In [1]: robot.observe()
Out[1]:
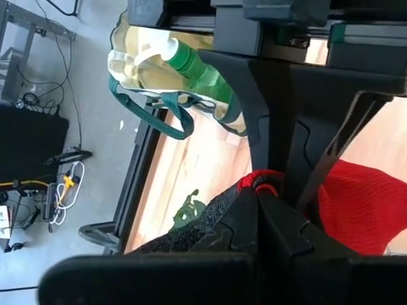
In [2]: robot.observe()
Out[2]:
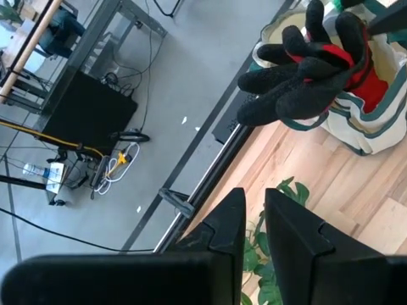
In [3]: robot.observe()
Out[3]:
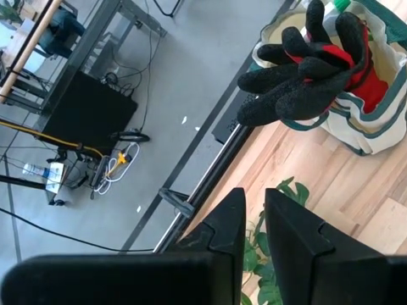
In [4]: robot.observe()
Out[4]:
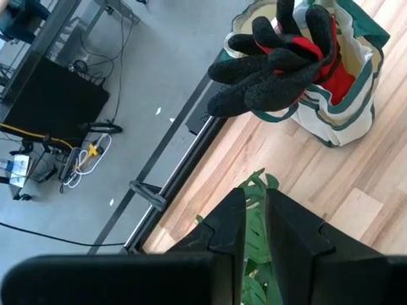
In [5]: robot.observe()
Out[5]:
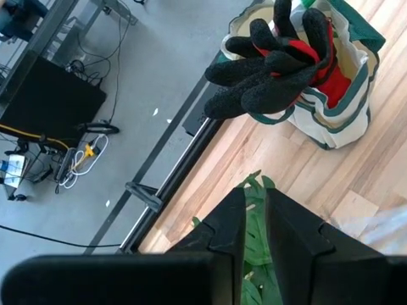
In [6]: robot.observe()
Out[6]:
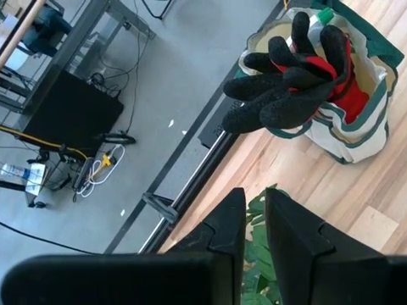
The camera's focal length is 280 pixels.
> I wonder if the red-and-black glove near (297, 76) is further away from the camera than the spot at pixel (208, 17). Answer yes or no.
no
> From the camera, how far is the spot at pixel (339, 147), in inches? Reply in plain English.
Somewhere near 12.8in.
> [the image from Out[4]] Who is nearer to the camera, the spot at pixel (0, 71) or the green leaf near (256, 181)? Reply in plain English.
Should be the green leaf near (256, 181).
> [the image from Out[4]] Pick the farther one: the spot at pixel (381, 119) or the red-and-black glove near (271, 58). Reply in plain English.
That's the spot at pixel (381, 119).
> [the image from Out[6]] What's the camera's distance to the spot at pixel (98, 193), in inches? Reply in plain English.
88.3in from the camera.
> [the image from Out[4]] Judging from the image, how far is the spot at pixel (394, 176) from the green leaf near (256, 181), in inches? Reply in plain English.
Just about 7.0in.
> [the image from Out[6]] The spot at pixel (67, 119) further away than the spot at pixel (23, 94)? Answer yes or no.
no
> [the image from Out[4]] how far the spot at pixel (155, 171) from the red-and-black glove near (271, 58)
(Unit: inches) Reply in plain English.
Roughly 63.2in.
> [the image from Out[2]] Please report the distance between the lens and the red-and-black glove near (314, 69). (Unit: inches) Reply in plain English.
Around 10.1in.
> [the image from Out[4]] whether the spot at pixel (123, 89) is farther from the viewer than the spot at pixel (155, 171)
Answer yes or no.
yes
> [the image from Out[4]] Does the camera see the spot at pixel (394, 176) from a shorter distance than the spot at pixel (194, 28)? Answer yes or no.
yes
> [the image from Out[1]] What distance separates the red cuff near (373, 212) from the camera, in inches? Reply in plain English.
Around 4.9in.
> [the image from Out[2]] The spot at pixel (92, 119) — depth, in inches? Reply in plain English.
89.8in or so.
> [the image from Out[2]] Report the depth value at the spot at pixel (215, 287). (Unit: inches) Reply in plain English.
Around 1.7in.
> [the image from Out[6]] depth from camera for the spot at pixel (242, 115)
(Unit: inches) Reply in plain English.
Looks like 11.7in.
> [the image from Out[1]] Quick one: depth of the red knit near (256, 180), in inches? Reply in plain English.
The red knit near (256, 180) sits about 4.3in away.
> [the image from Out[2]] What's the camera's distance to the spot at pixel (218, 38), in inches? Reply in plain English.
82.8in or so.
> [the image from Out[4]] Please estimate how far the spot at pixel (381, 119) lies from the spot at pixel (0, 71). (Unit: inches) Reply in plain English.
I'd say 128.2in.
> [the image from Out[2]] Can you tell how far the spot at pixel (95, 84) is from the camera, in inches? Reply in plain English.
Roughly 88.7in.
